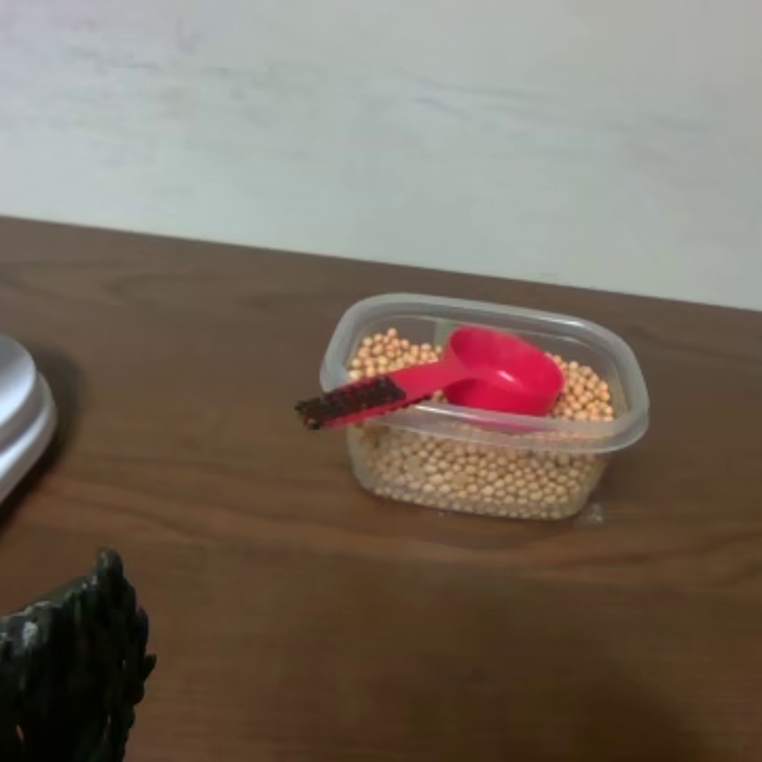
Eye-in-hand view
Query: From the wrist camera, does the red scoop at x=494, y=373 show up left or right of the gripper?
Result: Relative to the gripper, the red scoop at x=494, y=373 is on the right.
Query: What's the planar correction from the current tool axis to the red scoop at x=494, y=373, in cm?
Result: To line the gripper up with the red scoop at x=494, y=373 in its own frame, it should move 1.3 cm right and 7.3 cm down.
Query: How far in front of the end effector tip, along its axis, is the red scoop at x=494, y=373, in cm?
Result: The along-axis distance from the fingertips to the red scoop at x=494, y=373 works out to 25.0 cm.
